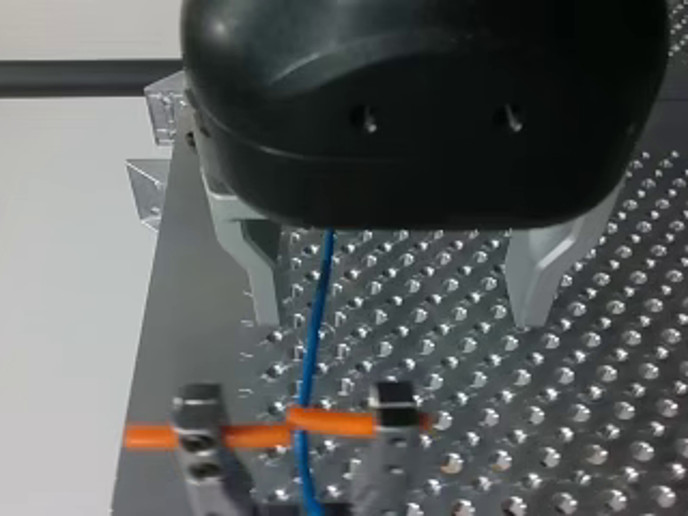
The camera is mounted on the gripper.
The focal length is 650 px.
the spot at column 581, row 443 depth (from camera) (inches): 10.6
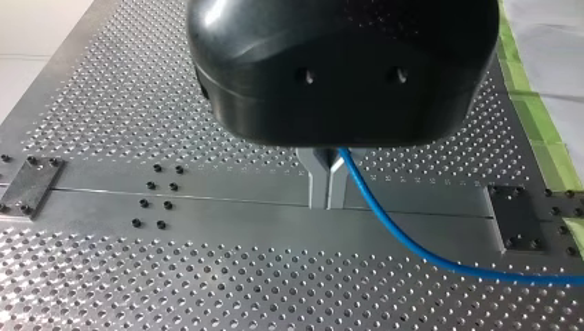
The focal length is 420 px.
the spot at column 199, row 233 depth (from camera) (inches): 20.1
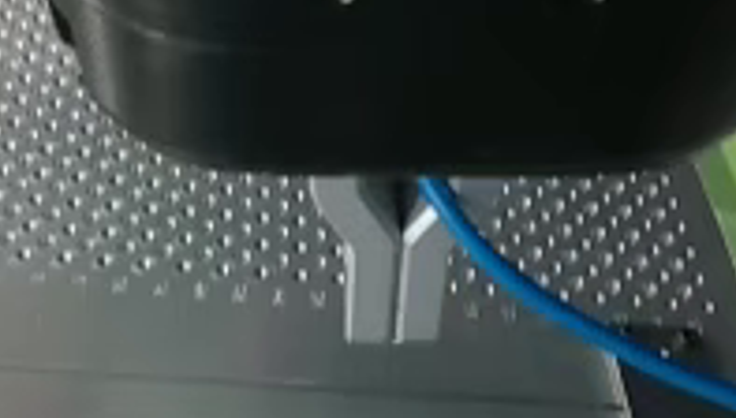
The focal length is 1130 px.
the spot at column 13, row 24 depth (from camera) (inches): 27.4
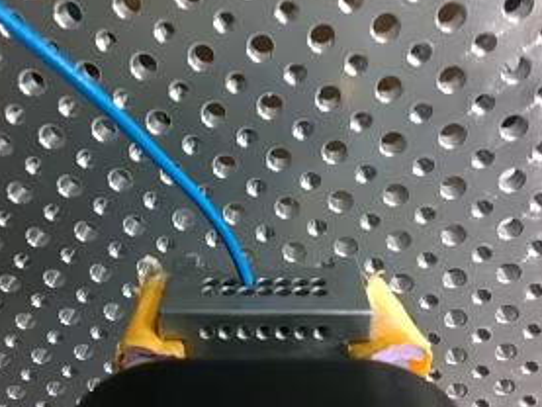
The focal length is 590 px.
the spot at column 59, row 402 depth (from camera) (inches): 10.8
